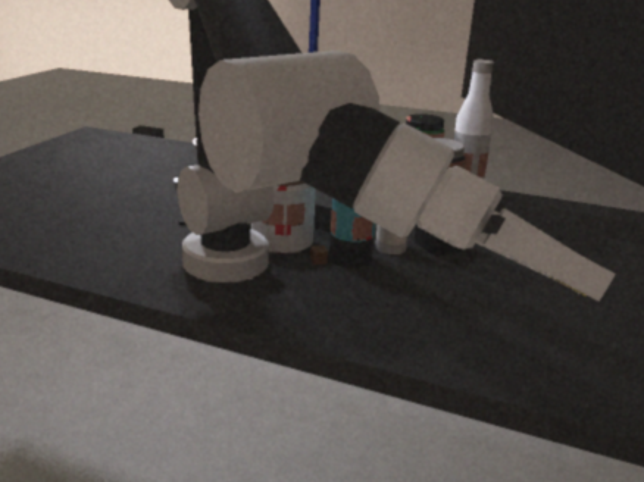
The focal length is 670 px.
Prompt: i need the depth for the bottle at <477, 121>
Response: approximately 112.3 centimetres

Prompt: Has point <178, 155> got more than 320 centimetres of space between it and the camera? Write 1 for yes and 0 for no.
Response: 0

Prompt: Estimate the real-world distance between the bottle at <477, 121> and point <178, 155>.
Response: approximately 58.7 centimetres

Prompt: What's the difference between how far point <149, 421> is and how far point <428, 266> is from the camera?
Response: approximately 96.9 centimetres

